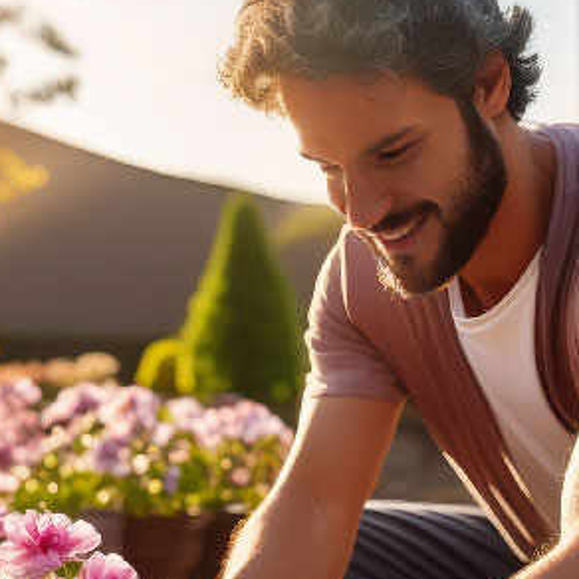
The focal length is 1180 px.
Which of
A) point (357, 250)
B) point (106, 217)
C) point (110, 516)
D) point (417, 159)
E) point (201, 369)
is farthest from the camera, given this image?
point (106, 217)

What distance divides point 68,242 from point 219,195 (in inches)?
129

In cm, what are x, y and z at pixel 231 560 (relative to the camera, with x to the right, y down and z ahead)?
(-11, 51, 220)

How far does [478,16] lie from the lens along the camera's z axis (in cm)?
225

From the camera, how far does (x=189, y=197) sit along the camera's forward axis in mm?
25166

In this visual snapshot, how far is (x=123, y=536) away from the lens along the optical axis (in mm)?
3107

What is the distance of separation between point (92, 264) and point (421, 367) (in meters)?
22.2

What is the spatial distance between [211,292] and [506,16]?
6247mm

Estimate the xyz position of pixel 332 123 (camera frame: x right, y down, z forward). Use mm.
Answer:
(72, -277, 2030)

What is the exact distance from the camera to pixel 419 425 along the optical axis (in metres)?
9.25

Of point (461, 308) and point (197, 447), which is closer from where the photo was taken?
point (461, 308)

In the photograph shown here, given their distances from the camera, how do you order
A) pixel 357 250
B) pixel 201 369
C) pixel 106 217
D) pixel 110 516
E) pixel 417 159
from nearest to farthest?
pixel 417 159 → pixel 357 250 → pixel 110 516 → pixel 201 369 → pixel 106 217

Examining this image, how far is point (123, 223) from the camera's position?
81.8ft

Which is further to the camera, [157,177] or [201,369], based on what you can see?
[157,177]

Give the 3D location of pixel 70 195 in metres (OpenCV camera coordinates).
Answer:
(-4.63, -1.97, 25.41)

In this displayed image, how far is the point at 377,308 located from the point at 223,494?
1100 mm

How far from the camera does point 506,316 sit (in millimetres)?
2234

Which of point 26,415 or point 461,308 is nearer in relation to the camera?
point 461,308

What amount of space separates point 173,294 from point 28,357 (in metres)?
6.49

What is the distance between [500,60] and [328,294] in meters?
0.61

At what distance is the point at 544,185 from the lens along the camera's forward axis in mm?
2288

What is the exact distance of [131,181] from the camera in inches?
1001

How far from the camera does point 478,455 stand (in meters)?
2.46
